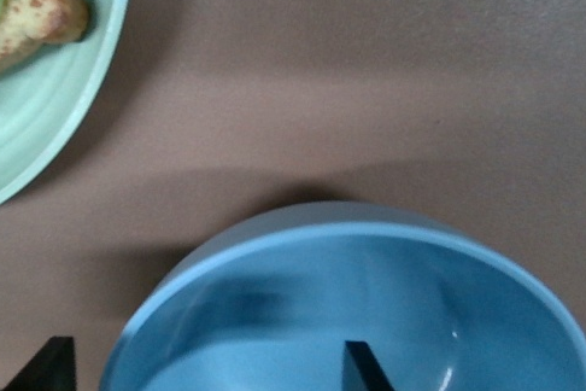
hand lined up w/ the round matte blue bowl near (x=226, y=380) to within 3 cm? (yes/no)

Yes.

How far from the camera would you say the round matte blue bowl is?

Estimated at 17.8 cm.

